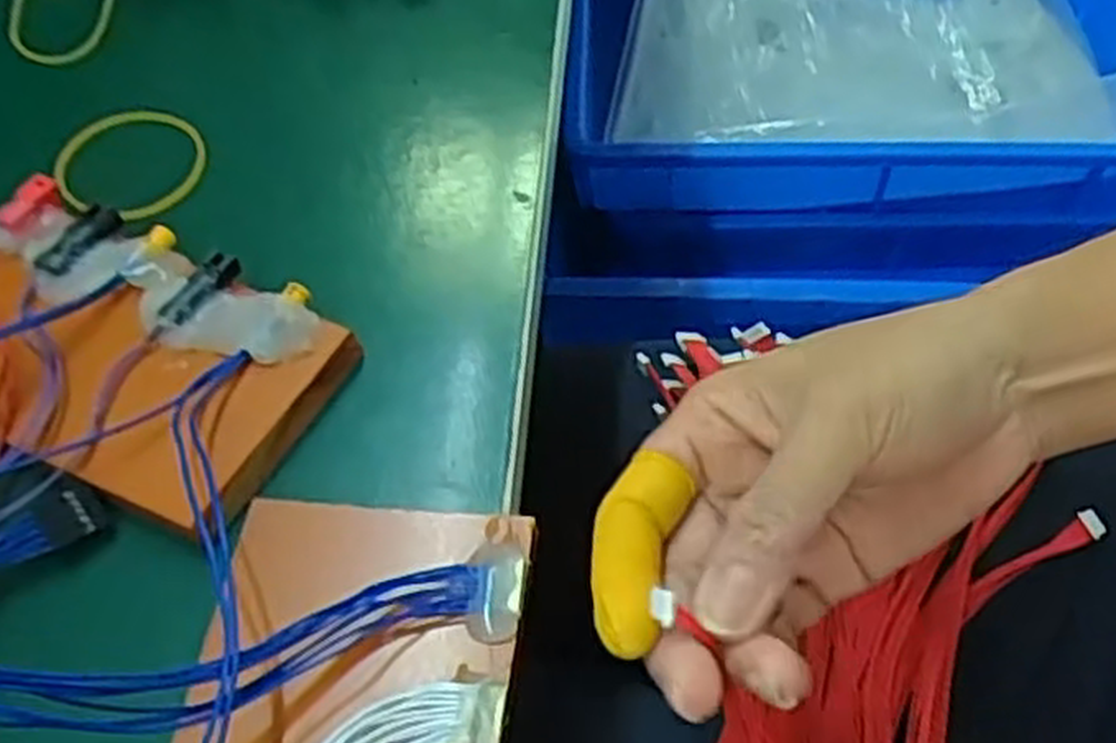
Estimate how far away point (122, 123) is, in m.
0.366
